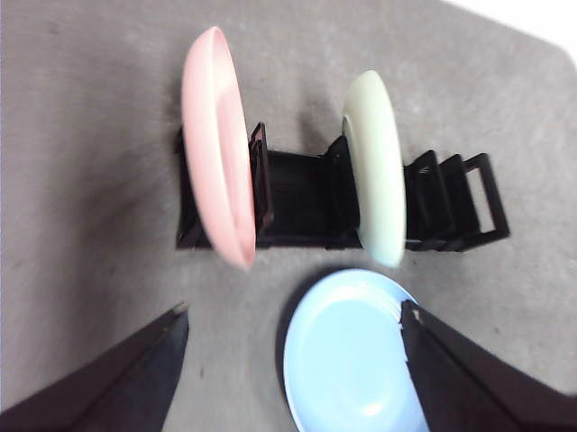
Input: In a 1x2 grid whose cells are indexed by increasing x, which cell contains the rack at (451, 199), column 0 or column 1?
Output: column 1
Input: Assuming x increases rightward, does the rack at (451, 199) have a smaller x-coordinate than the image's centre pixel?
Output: no
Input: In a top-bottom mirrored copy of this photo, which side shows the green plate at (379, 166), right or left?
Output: right
